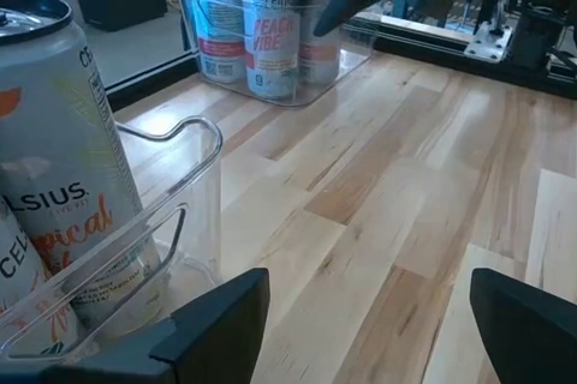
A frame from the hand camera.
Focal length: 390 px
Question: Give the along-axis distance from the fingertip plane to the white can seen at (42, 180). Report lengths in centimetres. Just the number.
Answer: 4.1

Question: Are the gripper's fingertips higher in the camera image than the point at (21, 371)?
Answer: yes

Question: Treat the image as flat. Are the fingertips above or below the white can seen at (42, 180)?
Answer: below

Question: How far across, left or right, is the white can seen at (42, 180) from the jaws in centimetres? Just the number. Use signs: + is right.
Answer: -12.0

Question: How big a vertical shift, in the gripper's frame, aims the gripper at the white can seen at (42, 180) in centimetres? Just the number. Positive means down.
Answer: -2.0

